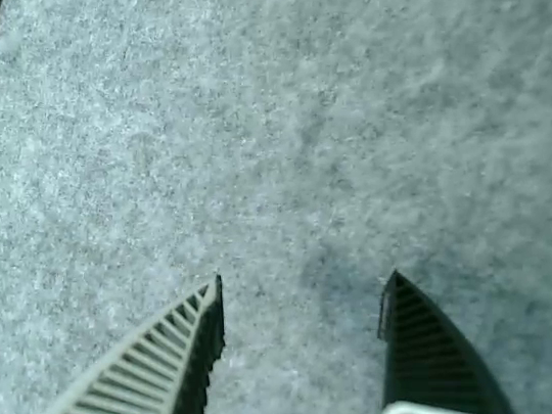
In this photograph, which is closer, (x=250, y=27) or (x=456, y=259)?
(x=456, y=259)

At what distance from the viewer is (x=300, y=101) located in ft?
0.497

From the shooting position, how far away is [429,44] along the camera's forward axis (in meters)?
0.136

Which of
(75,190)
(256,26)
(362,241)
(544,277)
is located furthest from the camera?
(75,190)

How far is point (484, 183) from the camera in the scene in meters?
0.127

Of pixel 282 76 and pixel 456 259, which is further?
pixel 282 76

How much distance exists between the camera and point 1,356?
0.203m

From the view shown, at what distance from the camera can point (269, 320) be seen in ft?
0.490

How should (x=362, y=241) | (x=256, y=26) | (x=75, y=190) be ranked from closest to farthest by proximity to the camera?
(x=362, y=241)
(x=256, y=26)
(x=75, y=190)

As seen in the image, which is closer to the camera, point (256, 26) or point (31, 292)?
point (256, 26)

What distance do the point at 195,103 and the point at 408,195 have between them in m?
0.083

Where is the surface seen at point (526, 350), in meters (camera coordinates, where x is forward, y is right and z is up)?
(0.119, 0.064, -0.036)

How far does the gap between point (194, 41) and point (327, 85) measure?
2.23 inches

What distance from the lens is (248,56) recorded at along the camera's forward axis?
16.1 centimetres

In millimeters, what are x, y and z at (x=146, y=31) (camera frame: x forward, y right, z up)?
(182, -51, 69)

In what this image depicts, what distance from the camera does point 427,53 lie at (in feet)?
0.447

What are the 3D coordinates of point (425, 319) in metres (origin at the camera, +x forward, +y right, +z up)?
(0.103, 0.033, -0.025)

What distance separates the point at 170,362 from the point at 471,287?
8.1 cm

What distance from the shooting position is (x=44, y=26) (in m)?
0.209

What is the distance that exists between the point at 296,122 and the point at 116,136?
0.258 feet

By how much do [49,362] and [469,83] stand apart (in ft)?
0.618

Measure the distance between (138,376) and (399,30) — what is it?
0.118m

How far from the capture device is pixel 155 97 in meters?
0.178
